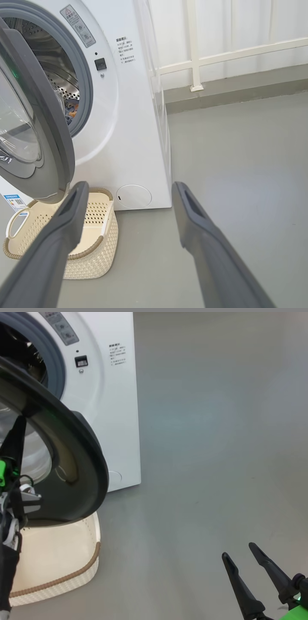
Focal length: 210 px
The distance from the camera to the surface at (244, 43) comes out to 41.0 inches.
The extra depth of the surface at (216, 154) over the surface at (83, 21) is 16.4 inches.
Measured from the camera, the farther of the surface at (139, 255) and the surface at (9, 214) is the surface at (9, 214).
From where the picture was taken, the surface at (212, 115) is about 39.9 inches away.
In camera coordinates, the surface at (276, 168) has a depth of 26.5 inches.
